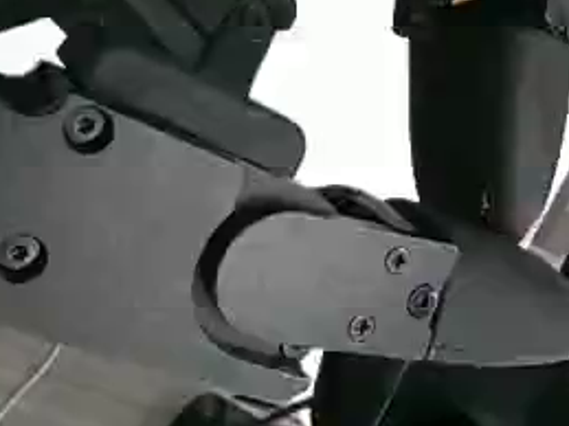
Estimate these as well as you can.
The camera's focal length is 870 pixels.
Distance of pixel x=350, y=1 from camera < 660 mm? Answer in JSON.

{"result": true}

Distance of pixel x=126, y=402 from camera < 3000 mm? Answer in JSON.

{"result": true}

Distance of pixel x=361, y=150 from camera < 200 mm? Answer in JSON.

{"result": false}

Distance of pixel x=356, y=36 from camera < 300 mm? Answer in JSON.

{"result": false}

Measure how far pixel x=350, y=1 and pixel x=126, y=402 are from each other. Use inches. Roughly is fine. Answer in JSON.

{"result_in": 65}

